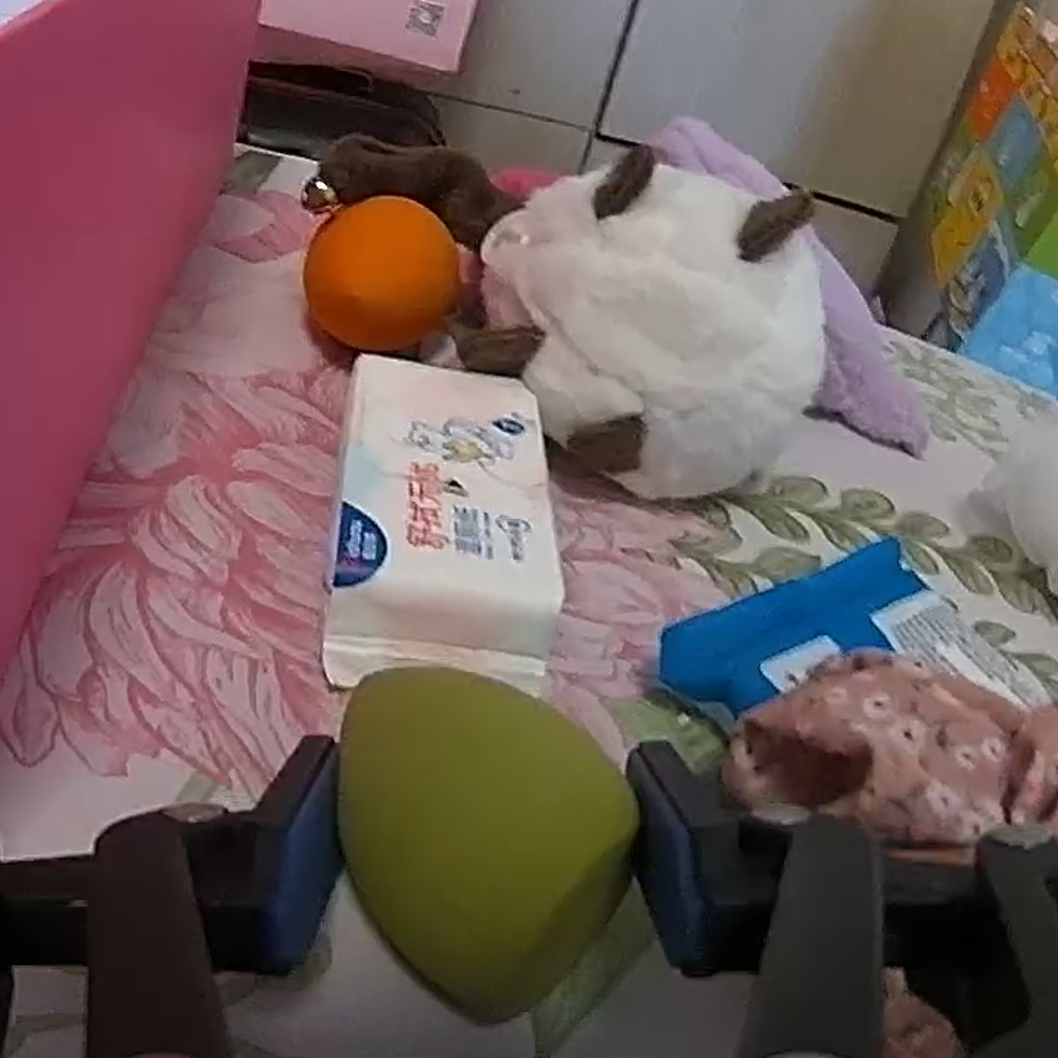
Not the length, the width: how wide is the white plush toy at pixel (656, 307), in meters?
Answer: Around 0.081 meters, I'd say.
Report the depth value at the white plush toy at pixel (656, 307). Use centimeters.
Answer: Estimated at 22.9 centimeters.
